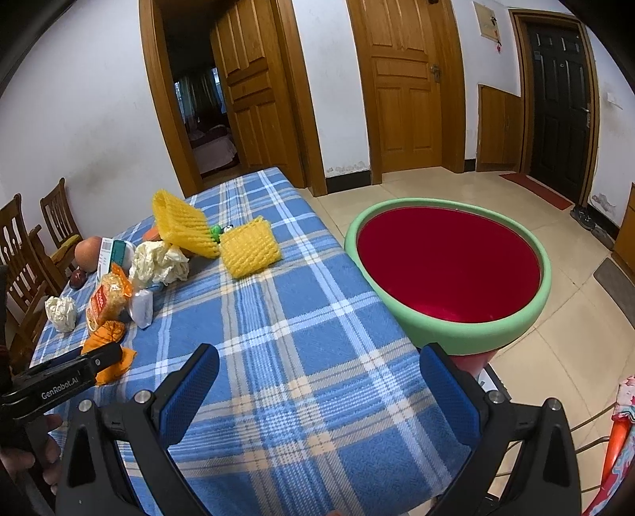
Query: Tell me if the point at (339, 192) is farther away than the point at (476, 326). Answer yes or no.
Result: Yes
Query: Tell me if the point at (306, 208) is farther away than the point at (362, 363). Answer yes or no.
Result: Yes
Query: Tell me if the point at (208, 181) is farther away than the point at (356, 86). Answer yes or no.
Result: Yes
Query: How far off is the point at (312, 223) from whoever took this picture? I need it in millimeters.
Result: 275
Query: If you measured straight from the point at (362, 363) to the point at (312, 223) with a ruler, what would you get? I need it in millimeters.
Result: 178
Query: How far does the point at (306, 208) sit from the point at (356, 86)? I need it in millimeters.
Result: 1527
